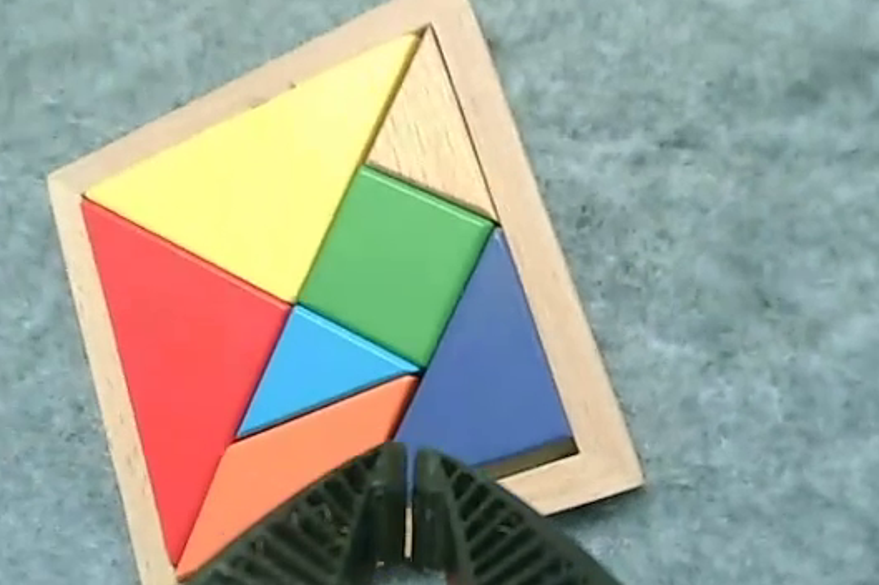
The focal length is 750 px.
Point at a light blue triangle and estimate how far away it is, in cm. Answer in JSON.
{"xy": [323, 363], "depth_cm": 17.0}
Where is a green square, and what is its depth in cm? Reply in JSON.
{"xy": [396, 265], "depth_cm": 16.8}
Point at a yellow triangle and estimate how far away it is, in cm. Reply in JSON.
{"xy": [246, 173], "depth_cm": 18.1}
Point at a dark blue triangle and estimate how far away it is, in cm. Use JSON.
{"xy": [479, 374], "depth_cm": 16.1}
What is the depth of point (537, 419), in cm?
15.6
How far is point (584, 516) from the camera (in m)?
0.159
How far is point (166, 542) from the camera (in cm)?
17.9
